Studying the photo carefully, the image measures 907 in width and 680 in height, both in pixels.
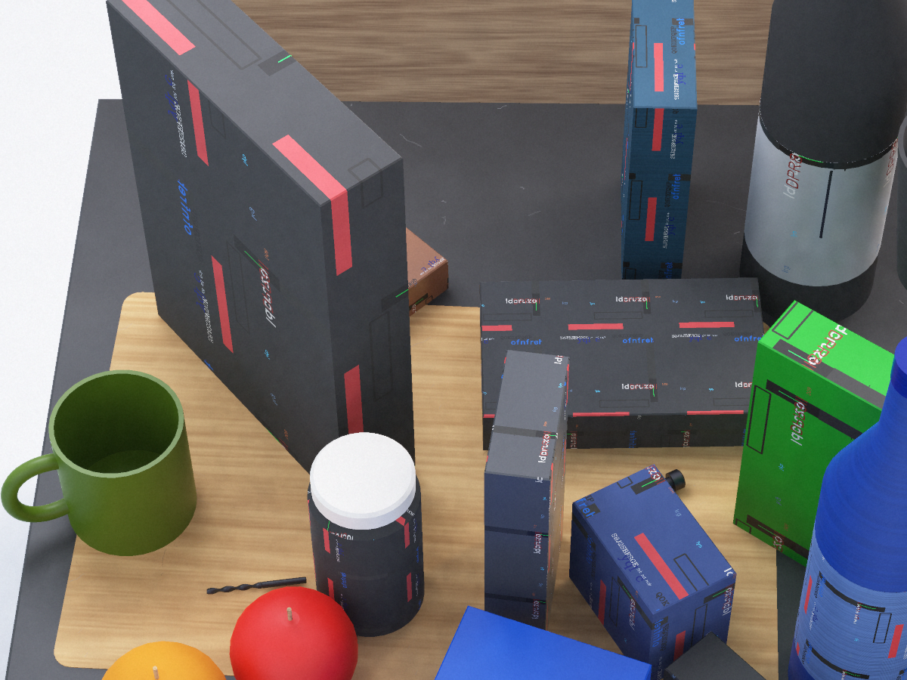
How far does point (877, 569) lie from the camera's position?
125.9cm

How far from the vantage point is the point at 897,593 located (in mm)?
1274

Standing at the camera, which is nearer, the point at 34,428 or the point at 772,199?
the point at 772,199

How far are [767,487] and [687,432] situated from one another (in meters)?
0.09

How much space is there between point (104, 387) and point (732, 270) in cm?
42.7

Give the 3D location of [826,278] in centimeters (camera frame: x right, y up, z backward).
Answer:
(23.6, 3.9, -154.2)

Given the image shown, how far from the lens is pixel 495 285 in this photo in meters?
1.56

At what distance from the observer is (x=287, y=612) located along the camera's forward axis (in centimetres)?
135.7

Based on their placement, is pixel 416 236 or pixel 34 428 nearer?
pixel 416 236

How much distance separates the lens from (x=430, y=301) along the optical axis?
1595 millimetres

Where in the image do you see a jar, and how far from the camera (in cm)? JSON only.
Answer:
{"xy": [367, 531], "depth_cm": 134.8}

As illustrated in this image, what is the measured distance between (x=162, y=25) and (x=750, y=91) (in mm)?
703

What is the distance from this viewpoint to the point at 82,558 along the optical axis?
147.1cm

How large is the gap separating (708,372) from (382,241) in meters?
0.28

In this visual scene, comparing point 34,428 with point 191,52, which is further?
point 34,428

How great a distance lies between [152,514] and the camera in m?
1.45

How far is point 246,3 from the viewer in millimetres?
1874

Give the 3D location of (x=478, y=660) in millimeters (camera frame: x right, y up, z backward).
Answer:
(14, -177, -1338)
